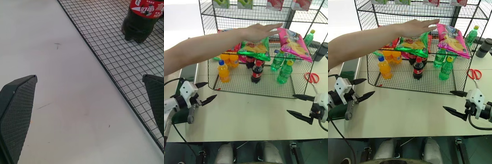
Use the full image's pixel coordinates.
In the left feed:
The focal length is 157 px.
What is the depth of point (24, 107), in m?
0.079
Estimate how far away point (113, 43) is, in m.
0.321
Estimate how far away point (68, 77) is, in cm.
25.7
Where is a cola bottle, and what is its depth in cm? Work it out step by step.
Pixel: (145, 7)
Edges: (131, 0), (163, 12)
Size in the image = √((163 − 131)² + (12 − 0)²) = 34 px
Physical size ≈ 5.8 cm
Distance from the camera = focal length × physical size ÷ size in the image = 157 × 5.8 ÷ 34 = 26.8 cm
